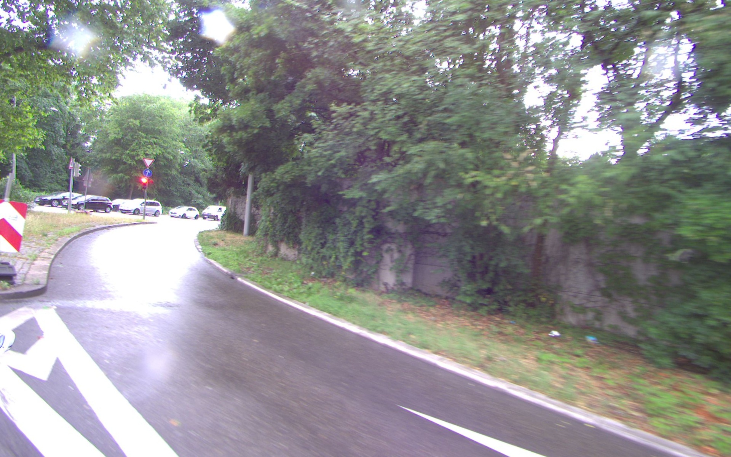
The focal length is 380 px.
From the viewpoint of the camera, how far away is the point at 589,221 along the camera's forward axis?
6.47m

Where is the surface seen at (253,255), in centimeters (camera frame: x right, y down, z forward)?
(-433, 62, 1431)

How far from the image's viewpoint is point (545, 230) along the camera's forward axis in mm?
6595

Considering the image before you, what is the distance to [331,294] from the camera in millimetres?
8758

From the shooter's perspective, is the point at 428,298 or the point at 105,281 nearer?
the point at 105,281

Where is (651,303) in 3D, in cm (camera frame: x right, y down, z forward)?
(567, 125, 748)

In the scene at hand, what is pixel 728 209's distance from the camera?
4.21m

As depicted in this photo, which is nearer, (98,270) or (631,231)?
(631,231)

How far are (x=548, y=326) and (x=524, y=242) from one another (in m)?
2.55

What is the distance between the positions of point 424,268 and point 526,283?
2814mm

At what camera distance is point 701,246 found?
14.5 ft

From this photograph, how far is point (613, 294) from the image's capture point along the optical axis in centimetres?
786

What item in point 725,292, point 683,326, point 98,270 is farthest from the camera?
point 98,270

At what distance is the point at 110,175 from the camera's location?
5382 centimetres

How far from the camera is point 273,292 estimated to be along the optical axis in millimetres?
9017

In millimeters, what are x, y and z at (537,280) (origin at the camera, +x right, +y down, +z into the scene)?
(3711, 867, 8212)

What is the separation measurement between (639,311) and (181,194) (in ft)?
224

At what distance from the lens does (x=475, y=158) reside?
5.74 m

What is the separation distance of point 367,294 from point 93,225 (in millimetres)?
16005

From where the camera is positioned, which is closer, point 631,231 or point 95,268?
point 631,231

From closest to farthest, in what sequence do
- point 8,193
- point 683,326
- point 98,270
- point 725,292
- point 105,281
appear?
point 725,292, point 683,326, point 105,281, point 98,270, point 8,193

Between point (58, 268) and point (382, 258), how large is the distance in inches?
289

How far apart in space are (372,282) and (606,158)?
22.0ft
